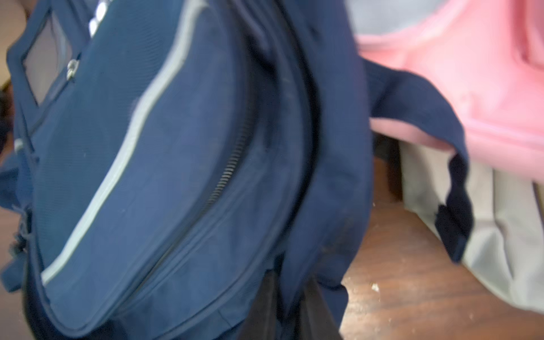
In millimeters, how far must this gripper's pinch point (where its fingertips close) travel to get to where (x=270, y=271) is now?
11

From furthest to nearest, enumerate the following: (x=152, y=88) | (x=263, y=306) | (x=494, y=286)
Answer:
1. (x=494, y=286)
2. (x=152, y=88)
3. (x=263, y=306)

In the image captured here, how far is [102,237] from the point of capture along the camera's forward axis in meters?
0.115

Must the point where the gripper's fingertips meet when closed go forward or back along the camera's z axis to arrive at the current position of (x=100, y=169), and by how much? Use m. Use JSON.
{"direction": "forward", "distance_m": 0.032}

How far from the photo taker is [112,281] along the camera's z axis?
0.111 m

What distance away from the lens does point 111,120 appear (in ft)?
0.411

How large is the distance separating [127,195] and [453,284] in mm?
223

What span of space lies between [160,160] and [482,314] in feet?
0.741

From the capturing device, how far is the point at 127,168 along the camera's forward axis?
0.106m

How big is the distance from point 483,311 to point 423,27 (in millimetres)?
178

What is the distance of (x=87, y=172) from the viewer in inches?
5.19

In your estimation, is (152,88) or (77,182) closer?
(152,88)

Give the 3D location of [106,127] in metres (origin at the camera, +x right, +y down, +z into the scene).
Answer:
(-0.111, -0.026, 0.127)

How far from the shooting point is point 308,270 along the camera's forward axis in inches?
3.27

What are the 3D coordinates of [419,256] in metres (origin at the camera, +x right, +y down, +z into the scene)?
(0.113, 0.064, 0.147)

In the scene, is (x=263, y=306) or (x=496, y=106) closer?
(x=263, y=306)

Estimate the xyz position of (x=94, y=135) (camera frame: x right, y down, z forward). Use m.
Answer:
(-0.124, -0.021, 0.132)

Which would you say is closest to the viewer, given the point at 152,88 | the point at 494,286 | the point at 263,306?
the point at 263,306

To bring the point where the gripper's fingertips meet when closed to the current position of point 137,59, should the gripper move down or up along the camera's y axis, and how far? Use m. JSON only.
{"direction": "up", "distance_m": 0.110}

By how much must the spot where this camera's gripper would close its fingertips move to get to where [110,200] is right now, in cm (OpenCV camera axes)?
(-9.7, -3.3, 1.7)

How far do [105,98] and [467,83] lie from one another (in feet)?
0.721

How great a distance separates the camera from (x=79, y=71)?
14.2 cm

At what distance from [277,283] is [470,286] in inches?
5.91

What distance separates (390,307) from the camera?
14.6 centimetres

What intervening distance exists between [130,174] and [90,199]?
53 millimetres

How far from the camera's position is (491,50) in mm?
103
